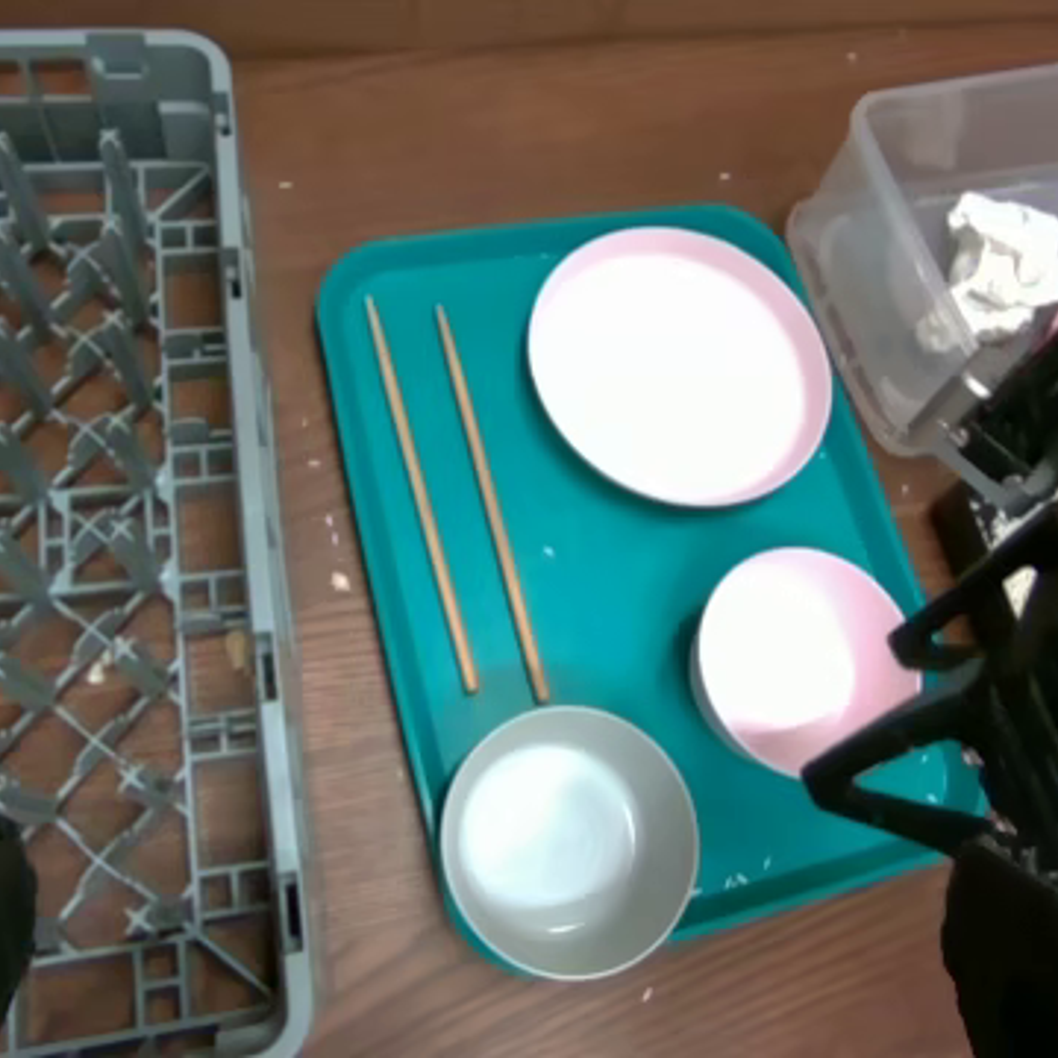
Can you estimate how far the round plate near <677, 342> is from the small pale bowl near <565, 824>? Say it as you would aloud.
twenty-nine centimetres
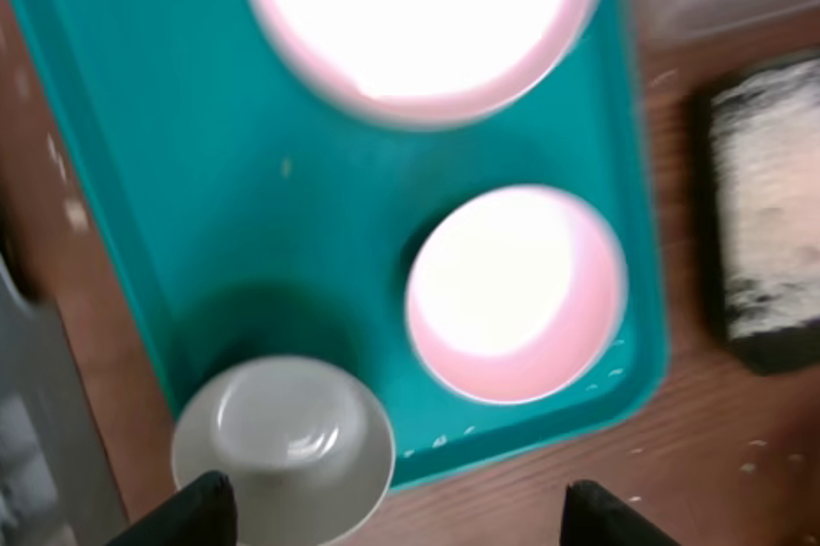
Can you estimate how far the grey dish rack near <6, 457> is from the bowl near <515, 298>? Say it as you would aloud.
twenty-eight centimetres
